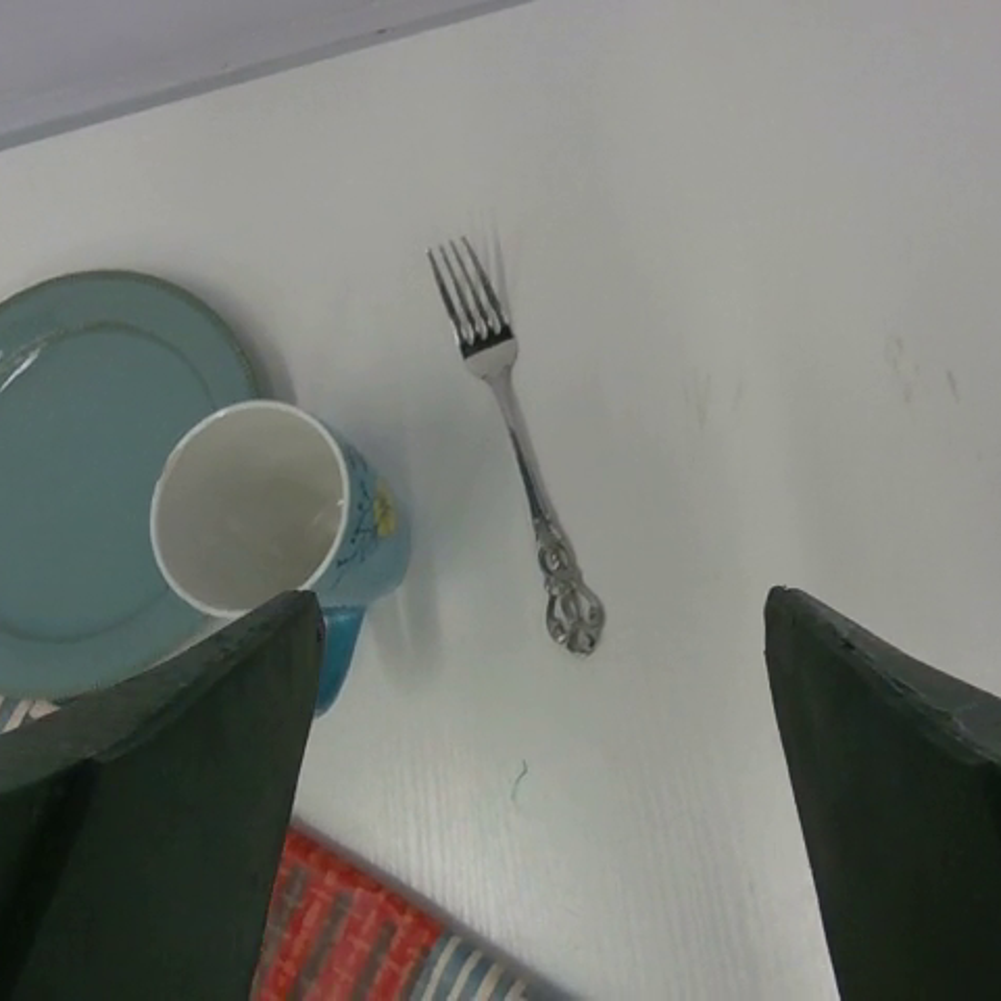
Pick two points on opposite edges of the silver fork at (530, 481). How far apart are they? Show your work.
Physical span ≈ 21.5 cm
Edge pixels: (453, 241), (586, 654)
Apparent span = √((586 - 453)² + (654 - 241)²) = 434 px
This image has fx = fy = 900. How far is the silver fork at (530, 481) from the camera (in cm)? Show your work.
Distance from the camera = focal length · physical span / apparent span = 900 · 21.5 / 434 = 44.6 cm
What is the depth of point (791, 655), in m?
0.13
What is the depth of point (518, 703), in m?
0.40
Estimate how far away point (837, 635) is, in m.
0.12
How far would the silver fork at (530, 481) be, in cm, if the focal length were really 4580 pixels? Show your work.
Distance from the camera = focal length · physical span / apparent span = 4580 · 21.5 / 434 = 226.9 cm
